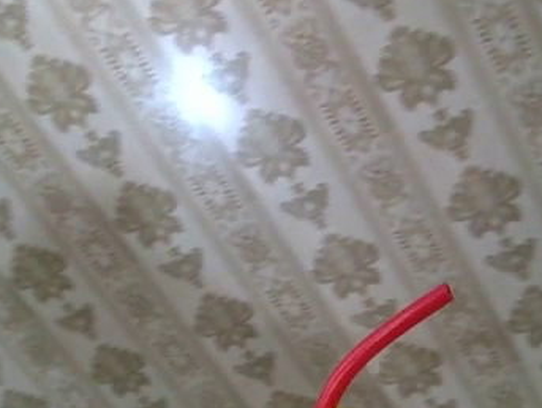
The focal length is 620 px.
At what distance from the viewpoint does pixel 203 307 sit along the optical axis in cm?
62.9

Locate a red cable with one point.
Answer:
(375,345)

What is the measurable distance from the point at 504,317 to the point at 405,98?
0.773ft

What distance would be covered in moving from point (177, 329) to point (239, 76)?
0.899 feet

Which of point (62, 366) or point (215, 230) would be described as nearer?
point (215, 230)

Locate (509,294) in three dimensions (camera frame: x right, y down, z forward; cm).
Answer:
(22.6, 8.6, 56.9)

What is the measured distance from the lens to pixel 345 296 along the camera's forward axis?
598mm

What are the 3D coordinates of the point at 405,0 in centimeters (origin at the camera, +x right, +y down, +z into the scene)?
(10.7, -16.1, 48.3)

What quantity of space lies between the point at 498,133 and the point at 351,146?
0.12 m

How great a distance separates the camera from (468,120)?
0.51 m

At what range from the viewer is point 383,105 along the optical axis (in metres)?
0.52

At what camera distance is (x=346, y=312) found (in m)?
0.60

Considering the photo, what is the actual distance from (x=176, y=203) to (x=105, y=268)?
109 millimetres

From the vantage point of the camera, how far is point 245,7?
1.659 ft

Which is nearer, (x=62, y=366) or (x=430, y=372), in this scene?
(x=430, y=372)

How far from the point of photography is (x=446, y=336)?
597 mm

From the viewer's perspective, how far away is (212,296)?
0.62 meters

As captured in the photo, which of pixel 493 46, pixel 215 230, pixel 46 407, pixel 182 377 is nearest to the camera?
pixel 493 46
